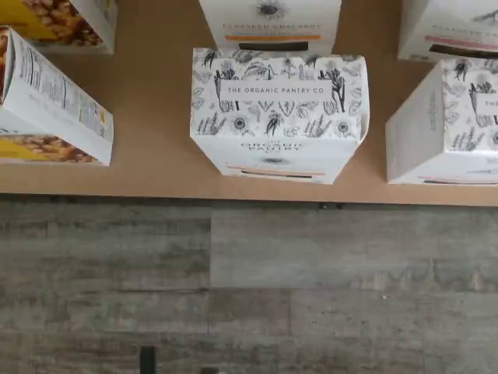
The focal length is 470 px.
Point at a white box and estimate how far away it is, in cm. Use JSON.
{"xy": [277, 116], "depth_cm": 32.1}
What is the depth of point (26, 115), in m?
0.347
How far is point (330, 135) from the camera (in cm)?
32.2
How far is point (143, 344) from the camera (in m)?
0.559
